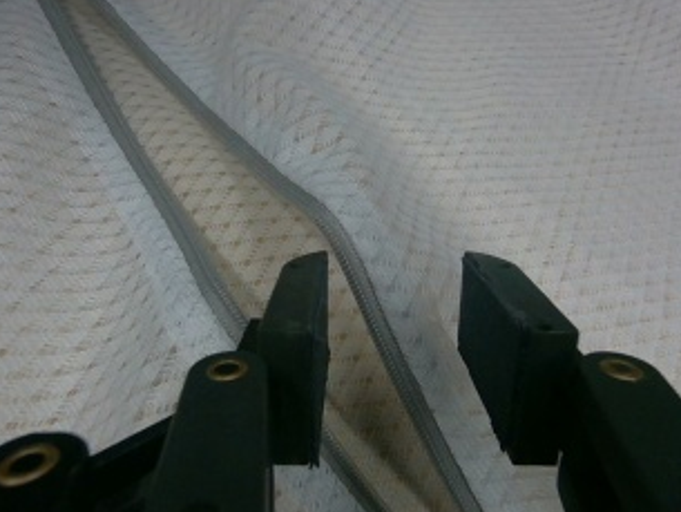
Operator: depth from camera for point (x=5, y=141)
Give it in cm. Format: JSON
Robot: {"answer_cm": 14.8}
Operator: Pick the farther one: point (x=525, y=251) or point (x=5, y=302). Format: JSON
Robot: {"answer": "point (x=525, y=251)"}
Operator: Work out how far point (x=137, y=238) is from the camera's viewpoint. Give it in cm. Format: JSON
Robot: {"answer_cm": 13.5}
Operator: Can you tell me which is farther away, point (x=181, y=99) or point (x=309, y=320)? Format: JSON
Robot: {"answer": "point (x=181, y=99)"}
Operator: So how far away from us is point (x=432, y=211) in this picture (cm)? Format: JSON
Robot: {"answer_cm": 14.9}
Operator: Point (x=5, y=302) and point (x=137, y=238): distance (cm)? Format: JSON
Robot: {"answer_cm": 3.5}
